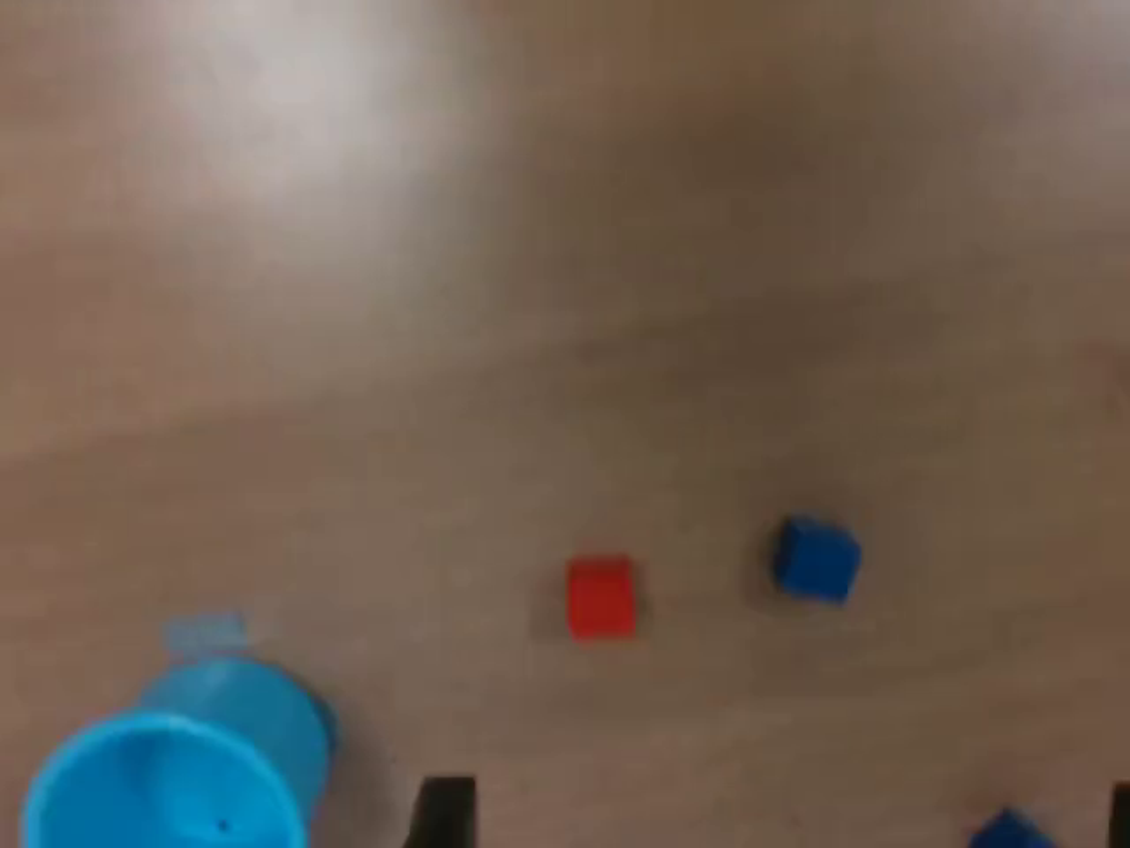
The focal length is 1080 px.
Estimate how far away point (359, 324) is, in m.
0.421
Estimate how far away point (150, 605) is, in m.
0.442
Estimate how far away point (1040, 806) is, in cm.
45.6
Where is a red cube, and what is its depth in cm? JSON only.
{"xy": [602, 596], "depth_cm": 41.1}
